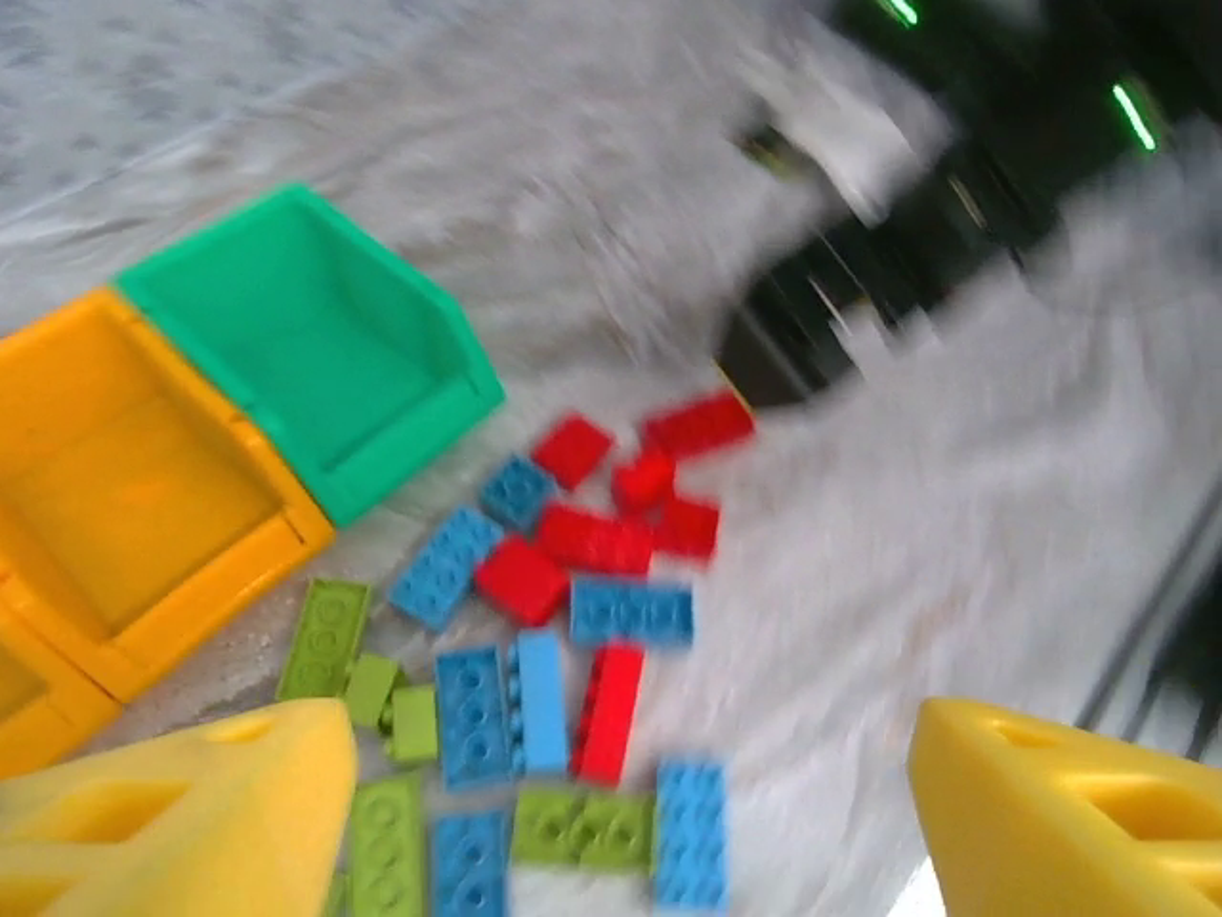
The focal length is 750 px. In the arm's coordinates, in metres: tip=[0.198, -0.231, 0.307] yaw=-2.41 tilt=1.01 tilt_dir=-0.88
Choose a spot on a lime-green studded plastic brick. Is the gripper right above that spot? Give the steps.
Lime-green studded plastic brick: pixel (562, 826)
Where the gripper would land: (587, 879)
Gap right in the picture ≈ -0.013 m
Gap up in the picture ≈ 0.020 m
Picture right, in the arm's axes = (cos(yaw), sin(yaw)) = (cos(-2.41), sin(-2.41)) = (-0.744, -0.668)
Picture up, in the arm's axes = (-sin(yaw), cos(yaw)) = (0.668, -0.744)
Move = gap right × picture right + gap up × picture up = -0.013 × (-0.744, -0.668) + 0.020 × (0.668, -0.744) = (0.023, -0.006) m
New position = tip + move = (0.198, -0.231) + (0.023, -0.006) = (0.221, -0.237) m
Distance to move = √(0.023² + (-0.006)²) = 0.024 m
Lined up (within 0.02 m)? 0.024 ≥ 0.02, so no
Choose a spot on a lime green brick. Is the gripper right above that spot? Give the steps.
Lime green brick: pixel (375, 677)
Where the gripper would land: (587, 879)
Gap right in the picture ≈ -0.103 m
Gap up in the picture ≈ 0.080 m
Picture right, in the arm's axes = (cos(yaw), sin(yaw)) = (cos(-2.41), sin(-2.41)) = (-0.744, -0.668)
Picture up, in the arm's axes = (-sin(yaw), cos(yaw)) = (0.668, -0.744)
Move = gap right × picture right + gap up × picture up = -0.103 × (-0.744, -0.668) + 0.080 × (0.668, -0.744) = (0.130, 0.009) m
New position = tip + move = (0.198, -0.231) + (0.130, 0.009) = (0.328, -0.222) m
Distance to move = √(0.130² + 0.009²) = 0.130 m
Lined up (within 0.02 m)? 0.130 ≥ 0.02, so no
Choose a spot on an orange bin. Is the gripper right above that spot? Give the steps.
Orange bin: pixel (149, 511)
Where the gripper would land: (587, 879)
Gap right in the picture ≈ -0.248 m
Gap up in the picture ≈ 0.174 m
Picture right, in the arm's axes = (cos(yaw), sin(yaw)) = (cos(-2.41), sin(-2.41)) = (-0.744, -0.668)
Picture up, in the arm's axes = (-sin(yaw), cos(yaw)) = (0.668, -0.744)
Move = gap right × picture right + gap up × picture up = -0.248 × (-0.744, -0.668) + 0.174 × (0.668, -0.744) = (0.301, 0.036) m
New position = tip + move = (0.198, -0.231) + (0.301, 0.036) = (0.499, -0.195) m
Distance to move = √(0.301² + 0.036²) = 0.303 m
Lined up (within 0.02 m)? 0.303 ≥ 0.02, so no
